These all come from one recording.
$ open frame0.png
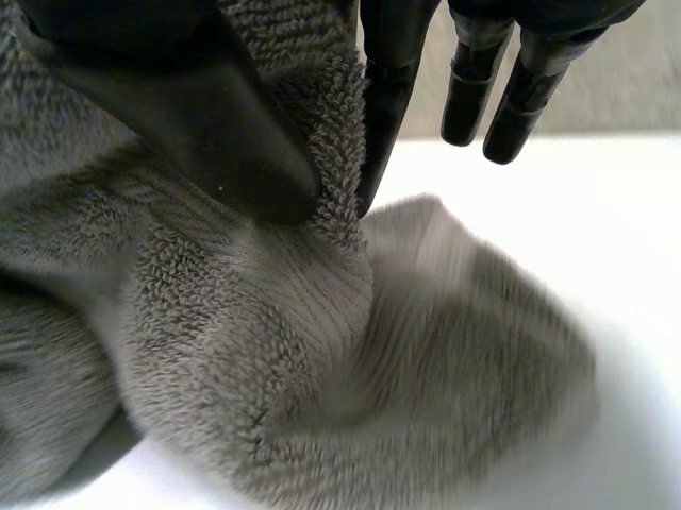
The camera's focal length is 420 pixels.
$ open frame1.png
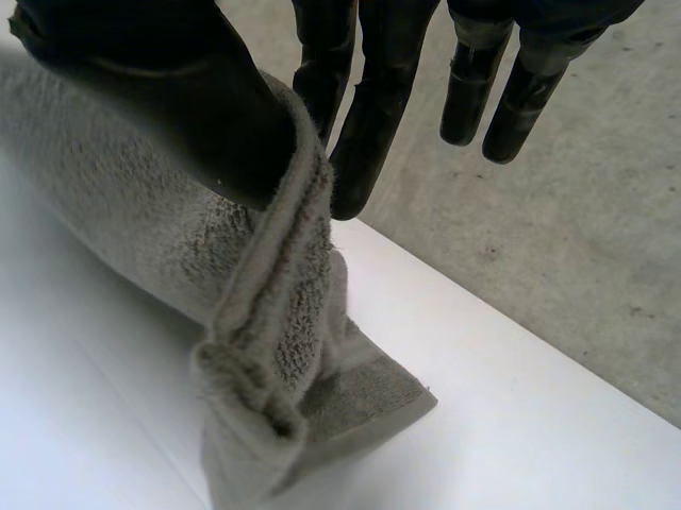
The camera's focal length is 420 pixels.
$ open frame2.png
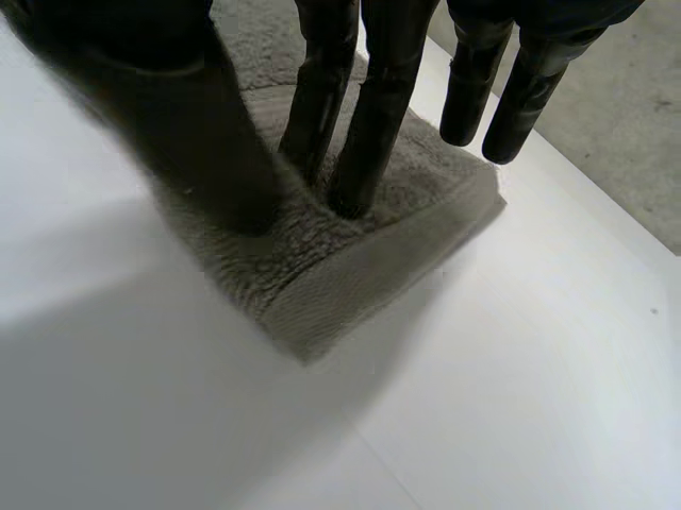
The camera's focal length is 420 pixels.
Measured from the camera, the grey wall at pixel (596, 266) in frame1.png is 57.9 centimetres away.
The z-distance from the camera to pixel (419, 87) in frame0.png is 67.9 centimetres.
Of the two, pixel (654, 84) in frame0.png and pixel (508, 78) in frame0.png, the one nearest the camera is pixel (654, 84) in frame0.png.
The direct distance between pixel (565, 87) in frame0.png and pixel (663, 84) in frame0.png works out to 10.7 centimetres.
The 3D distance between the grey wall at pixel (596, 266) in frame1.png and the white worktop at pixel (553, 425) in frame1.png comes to 23.3 centimetres.
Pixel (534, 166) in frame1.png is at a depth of 60.5 centimetres.
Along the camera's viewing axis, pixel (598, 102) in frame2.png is 50.1 centimetres out.
